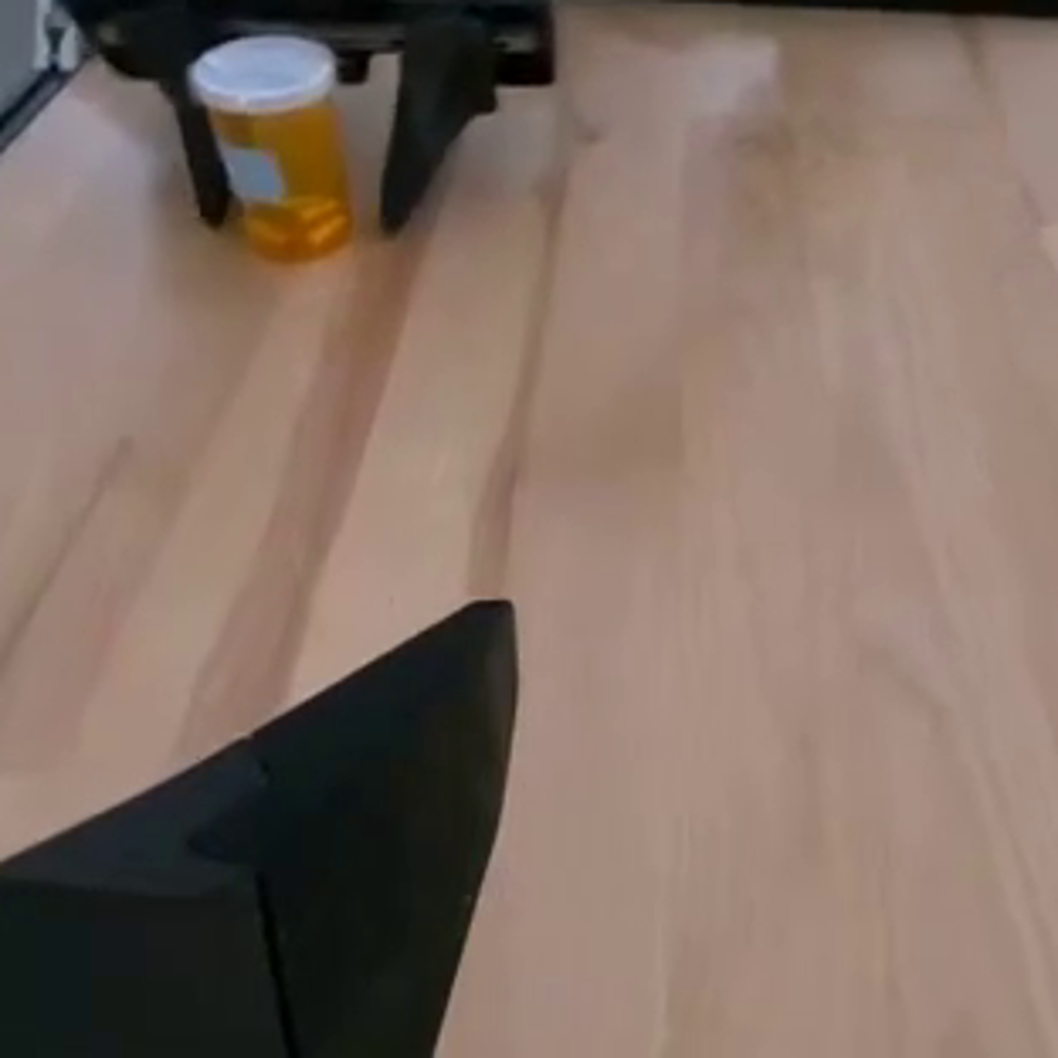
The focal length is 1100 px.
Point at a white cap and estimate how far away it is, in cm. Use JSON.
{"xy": [262, 76], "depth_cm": 36.2}
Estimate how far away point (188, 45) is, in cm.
40.3
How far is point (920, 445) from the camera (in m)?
0.341
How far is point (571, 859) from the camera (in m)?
0.239
